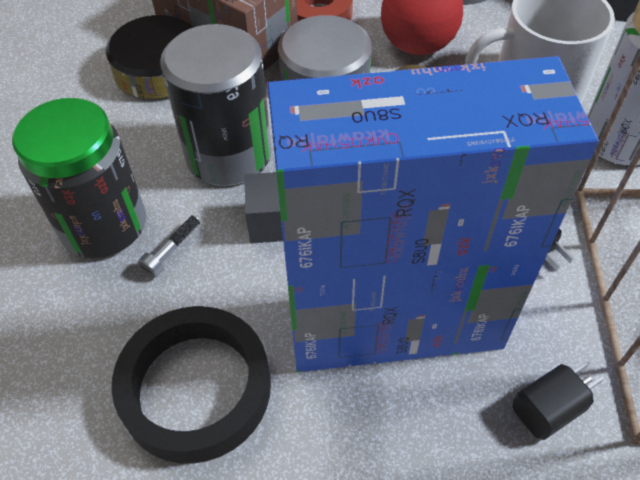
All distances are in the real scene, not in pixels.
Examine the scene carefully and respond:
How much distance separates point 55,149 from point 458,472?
1.086 ft

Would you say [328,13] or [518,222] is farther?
[328,13]

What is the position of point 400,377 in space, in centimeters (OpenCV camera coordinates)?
(5.5, 9.4, 46.9)

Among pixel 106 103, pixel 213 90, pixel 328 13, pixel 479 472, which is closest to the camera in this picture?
pixel 479 472

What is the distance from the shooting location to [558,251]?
515mm

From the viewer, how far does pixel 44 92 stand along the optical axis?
2.094 ft

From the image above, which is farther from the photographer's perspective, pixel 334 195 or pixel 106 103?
pixel 106 103

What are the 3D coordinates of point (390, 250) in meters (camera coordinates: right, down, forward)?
(0.037, 0.006, 0.362)

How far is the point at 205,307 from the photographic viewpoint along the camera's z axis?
475 millimetres

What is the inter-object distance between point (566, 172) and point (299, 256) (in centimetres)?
13.7

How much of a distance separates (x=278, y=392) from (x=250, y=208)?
13.5cm

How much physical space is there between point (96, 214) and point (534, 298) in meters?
0.32

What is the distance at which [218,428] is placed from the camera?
1.396 feet

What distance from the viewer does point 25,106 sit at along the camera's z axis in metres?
0.63

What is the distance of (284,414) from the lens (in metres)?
0.46

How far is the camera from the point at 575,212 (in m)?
0.55

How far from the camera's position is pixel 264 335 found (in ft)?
1.60
